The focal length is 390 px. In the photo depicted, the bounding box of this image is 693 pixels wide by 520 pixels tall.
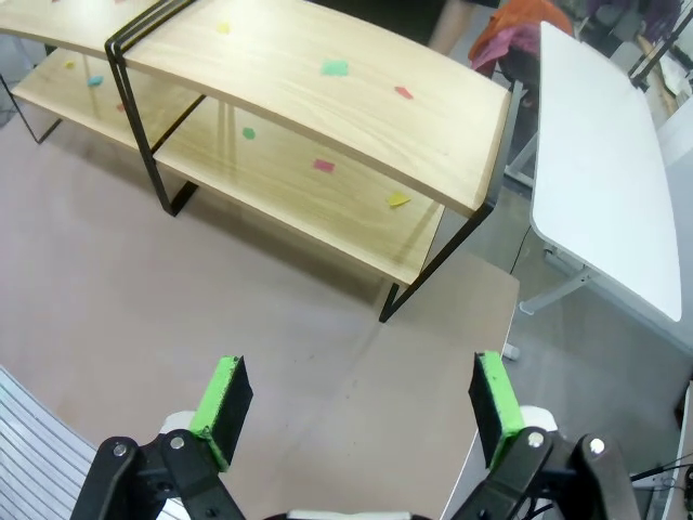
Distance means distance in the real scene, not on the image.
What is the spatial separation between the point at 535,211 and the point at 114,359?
2.838 feet

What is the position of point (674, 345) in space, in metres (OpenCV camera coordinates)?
(1.978, 0.466, 1.726)

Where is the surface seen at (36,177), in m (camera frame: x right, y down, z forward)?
(-0.633, -0.185, 0.601)

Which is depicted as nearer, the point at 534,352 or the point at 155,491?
the point at 155,491

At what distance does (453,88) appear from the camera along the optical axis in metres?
0.38

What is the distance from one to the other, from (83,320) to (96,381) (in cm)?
10.4

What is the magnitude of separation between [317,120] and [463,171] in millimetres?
138

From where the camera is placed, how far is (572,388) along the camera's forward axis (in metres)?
1.51

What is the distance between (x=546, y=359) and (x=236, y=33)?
5.527 feet

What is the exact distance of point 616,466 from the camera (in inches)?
2.71

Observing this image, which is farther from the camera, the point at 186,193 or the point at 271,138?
the point at 186,193

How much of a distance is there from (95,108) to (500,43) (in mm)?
1959

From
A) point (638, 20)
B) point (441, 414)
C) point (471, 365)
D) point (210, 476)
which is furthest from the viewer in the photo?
point (638, 20)

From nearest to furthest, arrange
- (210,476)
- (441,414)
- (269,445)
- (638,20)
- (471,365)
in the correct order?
(210,476) < (269,445) < (441,414) < (471,365) < (638,20)

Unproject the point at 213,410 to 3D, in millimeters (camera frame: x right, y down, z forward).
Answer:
(-39, 42, 106)

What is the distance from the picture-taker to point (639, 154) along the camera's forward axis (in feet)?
3.30

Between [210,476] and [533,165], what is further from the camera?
[533,165]

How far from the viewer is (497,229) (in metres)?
1.75

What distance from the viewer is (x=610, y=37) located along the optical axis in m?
2.18

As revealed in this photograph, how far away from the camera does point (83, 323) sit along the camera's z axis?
1.737 ft

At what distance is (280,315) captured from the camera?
600mm

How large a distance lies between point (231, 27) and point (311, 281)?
399 millimetres

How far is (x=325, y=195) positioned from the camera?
512 millimetres
